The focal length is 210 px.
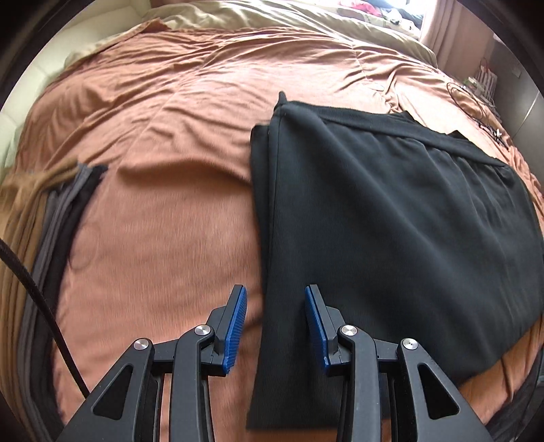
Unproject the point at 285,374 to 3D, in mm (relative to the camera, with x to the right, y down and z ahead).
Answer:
(7, 78, 98)

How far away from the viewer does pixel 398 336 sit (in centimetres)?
10.2

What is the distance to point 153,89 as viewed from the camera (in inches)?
11.66

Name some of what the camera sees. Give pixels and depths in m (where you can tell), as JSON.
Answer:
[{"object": "brown bedspread", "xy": [163, 177], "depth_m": 0.173}, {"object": "beige duvet", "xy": [272, 17]}, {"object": "black ribbed garment", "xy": [390, 217], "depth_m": 0.132}]

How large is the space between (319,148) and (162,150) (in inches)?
6.78

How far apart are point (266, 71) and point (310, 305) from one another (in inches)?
16.74

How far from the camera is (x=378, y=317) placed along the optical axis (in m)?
0.11

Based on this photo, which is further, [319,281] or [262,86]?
[262,86]

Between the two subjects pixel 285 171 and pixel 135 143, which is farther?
pixel 135 143

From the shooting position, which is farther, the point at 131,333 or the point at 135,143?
the point at 135,143

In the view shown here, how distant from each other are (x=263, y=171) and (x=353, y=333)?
135 millimetres

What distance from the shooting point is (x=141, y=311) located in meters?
0.12

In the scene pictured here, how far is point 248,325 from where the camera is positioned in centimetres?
12.3

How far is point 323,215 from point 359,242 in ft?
0.10

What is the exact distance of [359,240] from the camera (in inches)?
5.14

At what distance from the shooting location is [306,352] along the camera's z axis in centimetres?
10.4

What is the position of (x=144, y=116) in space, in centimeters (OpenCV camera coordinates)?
(-20.5, -18.9, 24.4)

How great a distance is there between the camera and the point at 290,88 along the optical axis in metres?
0.28
